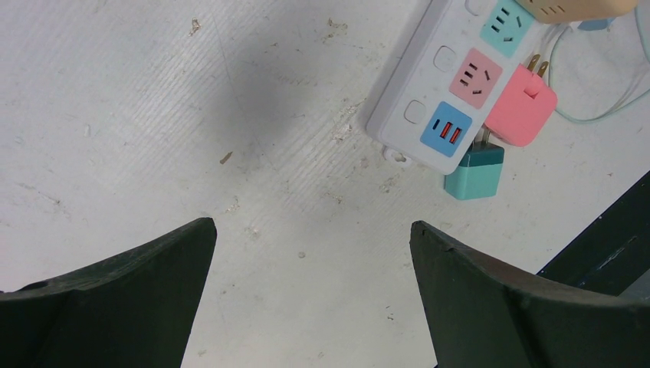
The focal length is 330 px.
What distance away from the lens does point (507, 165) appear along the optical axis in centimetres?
31.6

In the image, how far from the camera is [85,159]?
0.766 feet

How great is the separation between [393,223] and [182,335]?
0.745 ft

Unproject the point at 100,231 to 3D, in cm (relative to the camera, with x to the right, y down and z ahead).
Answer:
(-17.2, 3.3, 25.3)

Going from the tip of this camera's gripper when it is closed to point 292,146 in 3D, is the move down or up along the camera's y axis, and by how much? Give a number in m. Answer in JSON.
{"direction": "up", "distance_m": 0.050}

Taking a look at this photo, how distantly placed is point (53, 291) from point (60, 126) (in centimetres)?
20.8

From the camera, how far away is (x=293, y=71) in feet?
0.80

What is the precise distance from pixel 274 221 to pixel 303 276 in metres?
0.06

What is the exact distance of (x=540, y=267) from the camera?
377 millimetres

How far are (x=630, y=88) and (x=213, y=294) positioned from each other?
438 millimetres

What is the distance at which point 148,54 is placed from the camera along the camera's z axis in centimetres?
21.9

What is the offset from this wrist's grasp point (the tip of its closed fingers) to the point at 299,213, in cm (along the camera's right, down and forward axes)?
(-1.5, 0.5, 13.6)

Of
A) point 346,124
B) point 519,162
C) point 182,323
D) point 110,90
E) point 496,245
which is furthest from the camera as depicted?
point 496,245

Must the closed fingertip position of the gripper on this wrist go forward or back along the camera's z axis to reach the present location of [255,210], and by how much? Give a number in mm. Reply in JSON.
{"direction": "forward", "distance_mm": 126}

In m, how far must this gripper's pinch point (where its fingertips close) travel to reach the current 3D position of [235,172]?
0.13

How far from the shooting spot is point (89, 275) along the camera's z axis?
0.08m

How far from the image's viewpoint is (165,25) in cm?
21.6

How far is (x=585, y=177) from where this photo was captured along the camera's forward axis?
0.34m

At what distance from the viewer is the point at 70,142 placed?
22.7cm

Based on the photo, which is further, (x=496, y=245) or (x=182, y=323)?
(x=496, y=245)

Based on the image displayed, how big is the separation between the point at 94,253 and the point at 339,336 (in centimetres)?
24.1

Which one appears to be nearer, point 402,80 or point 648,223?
point 402,80

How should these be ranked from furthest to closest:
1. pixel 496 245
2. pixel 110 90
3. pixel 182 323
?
pixel 496 245 → pixel 110 90 → pixel 182 323

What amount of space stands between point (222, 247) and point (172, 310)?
17.6cm

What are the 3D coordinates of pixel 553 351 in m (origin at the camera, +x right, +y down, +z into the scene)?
(0.041, 0.029, 0.058)

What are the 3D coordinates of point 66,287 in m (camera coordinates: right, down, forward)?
(-0.057, 0.022, 0.073)

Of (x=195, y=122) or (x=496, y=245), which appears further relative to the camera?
(x=496, y=245)
